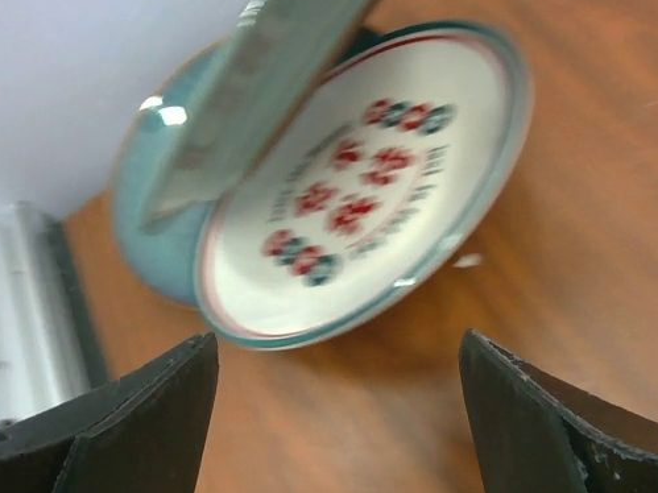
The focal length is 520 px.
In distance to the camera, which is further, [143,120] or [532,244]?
[143,120]

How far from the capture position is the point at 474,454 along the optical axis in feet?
0.754

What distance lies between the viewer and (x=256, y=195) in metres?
0.314

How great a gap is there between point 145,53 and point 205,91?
10.49 inches

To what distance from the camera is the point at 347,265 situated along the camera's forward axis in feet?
0.790

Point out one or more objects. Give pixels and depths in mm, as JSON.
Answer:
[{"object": "patterned plate", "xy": [371, 182], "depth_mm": 272}]

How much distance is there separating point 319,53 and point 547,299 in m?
0.157

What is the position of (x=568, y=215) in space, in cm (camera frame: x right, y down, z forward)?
(12.3, -1.6, 26.4)

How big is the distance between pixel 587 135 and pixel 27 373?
38.0cm

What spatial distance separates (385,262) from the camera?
8.80 inches

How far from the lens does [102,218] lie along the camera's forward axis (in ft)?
1.301

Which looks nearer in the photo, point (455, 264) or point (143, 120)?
point (455, 264)

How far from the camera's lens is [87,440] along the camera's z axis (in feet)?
0.243

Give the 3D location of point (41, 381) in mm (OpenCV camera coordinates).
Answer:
(-191, 90, 340)

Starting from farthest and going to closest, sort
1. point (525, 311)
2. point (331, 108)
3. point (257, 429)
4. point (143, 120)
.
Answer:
1. point (143, 120)
2. point (331, 108)
3. point (257, 429)
4. point (525, 311)

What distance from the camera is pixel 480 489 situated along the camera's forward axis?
0.222 m

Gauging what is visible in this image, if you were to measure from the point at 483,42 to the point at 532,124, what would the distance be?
0.234 feet

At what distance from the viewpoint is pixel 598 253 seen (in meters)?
0.250
